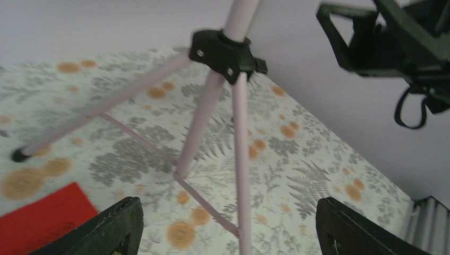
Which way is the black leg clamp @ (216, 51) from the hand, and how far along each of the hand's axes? left: 1.2 cm, up: 4.7 cm, forward: 13.2 cm
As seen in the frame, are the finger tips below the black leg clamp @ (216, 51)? yes
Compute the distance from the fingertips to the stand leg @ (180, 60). 15.5 cm
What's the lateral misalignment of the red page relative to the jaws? left: 23.1 cm
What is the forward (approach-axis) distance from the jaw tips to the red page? 12.3 cm
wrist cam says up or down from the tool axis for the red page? down
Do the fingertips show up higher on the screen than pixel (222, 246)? yes
